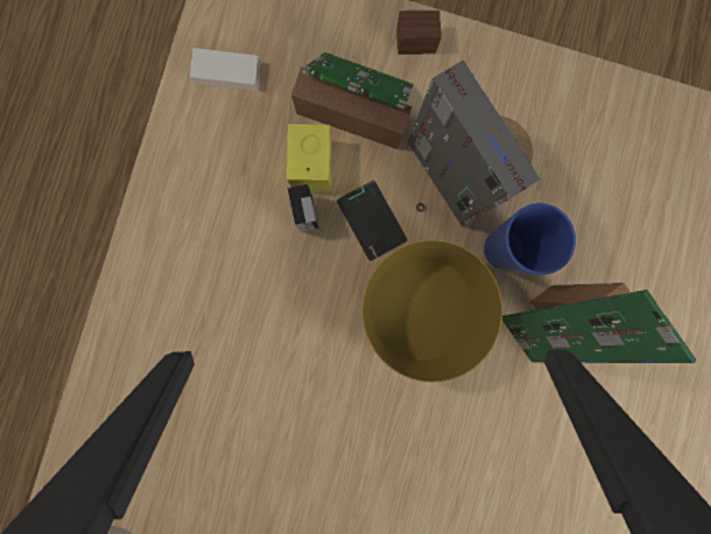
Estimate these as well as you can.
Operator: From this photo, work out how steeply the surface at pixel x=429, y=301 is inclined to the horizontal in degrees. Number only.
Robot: 0
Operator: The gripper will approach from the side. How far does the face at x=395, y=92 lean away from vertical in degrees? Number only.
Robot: 41
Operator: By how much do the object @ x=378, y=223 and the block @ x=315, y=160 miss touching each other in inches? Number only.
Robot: 0.5
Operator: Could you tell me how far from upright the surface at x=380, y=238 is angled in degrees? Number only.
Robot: 90
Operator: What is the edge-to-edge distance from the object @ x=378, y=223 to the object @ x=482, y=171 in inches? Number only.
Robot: 2.4
